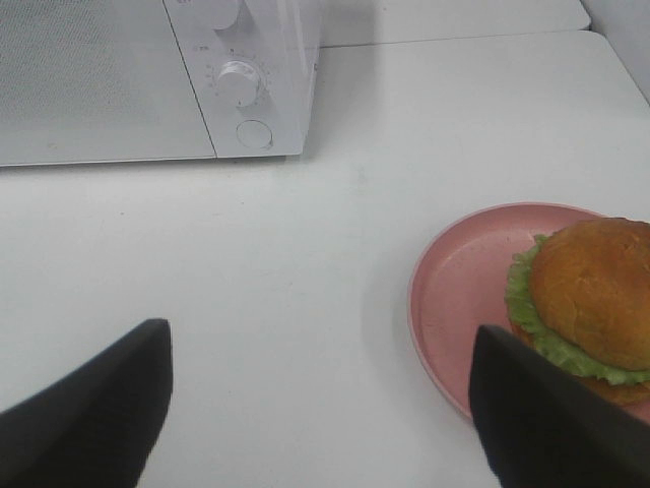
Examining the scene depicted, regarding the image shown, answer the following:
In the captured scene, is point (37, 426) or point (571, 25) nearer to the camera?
point (37, 426)

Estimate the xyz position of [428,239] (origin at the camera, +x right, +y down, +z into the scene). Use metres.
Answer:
(0.090, 0.012, 0.446)

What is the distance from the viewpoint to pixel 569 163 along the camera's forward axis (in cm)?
48.8

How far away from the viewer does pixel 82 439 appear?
0.072m

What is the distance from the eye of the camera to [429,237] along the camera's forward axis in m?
0.447

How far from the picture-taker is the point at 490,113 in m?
0.550

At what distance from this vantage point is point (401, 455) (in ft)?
1.090

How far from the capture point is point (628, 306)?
0.918 ft

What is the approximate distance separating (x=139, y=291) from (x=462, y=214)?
29.3 cm

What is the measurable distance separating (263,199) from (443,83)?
0.852 ft

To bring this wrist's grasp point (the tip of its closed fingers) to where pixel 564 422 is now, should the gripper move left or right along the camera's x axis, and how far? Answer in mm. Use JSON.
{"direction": "right", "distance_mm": 40}

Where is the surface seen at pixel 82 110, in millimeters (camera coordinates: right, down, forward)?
(-229, -108, 483)

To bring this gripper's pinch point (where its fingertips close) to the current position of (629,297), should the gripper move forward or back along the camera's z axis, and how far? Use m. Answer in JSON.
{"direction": "forward", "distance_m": 0.160}

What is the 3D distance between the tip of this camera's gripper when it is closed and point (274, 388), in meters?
0.269

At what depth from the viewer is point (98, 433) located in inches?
3.05

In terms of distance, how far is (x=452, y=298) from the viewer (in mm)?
395

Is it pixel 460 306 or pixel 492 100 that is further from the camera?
pixel 492 100

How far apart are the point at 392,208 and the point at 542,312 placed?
0.607 feet

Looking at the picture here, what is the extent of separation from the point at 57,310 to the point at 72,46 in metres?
0.224

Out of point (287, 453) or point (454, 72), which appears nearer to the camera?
point (287, 453)

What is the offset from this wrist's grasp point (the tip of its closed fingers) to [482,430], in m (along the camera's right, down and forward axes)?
(0.035, 0.015, -0.005)

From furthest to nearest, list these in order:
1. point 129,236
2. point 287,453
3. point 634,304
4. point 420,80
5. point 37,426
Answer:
point 420,80 → point 129,236 → point 287,453 → point 634,304 → point 37,426

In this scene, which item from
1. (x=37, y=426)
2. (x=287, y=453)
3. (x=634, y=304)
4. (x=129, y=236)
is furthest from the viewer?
(x=129, y=236)

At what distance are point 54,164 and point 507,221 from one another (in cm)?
47.4

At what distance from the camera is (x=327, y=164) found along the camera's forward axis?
0.525 meters

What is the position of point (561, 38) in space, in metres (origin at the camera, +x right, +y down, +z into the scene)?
(0.289, -0.230, 0.629)

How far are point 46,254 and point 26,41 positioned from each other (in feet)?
0.619
